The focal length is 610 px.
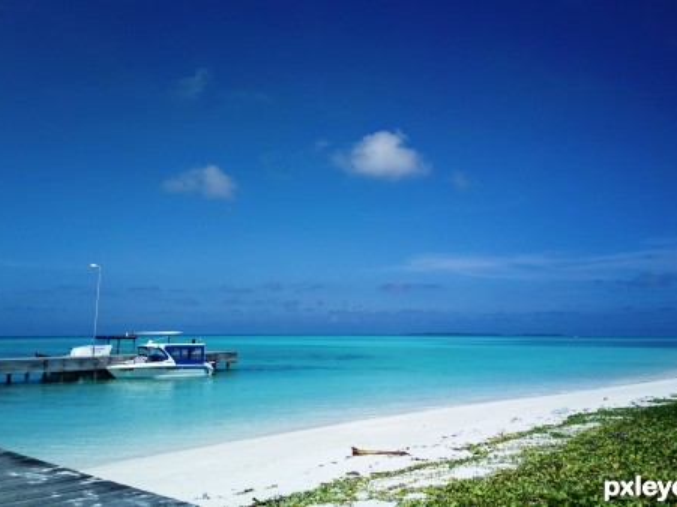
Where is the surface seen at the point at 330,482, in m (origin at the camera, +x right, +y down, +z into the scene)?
(-0.15, 4.53, 12.05)

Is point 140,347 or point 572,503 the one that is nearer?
point 572,503

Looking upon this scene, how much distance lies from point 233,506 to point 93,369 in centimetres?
4312

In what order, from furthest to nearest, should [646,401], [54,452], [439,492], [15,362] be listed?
1. [15,362]
2. [646,401]
3. [54,452]
4. [439,492]

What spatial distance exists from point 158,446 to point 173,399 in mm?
15262

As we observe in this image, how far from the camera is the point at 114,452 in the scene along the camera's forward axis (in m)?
20.2

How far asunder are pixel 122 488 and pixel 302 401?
28.8 m

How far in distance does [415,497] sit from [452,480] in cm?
106

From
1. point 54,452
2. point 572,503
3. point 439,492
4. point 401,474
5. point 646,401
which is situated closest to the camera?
point 572,503

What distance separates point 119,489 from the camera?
7235mm

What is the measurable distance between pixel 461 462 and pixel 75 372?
44.7m

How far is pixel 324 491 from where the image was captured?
34.2 ft

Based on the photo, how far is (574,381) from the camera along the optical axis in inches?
1909

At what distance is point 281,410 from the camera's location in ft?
103

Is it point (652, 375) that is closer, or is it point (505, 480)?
point (505, 480)

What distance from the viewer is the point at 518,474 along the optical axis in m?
9.82

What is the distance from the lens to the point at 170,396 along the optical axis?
124 feet

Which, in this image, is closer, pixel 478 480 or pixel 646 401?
pixel 478 480

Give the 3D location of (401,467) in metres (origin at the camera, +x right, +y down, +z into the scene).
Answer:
(1.40, 4.78, 13.65)

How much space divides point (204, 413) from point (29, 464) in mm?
22344

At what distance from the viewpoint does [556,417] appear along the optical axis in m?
22.4

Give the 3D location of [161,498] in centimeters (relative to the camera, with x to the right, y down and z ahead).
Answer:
(-202, 279, 687)

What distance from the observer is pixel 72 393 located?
40221 mm
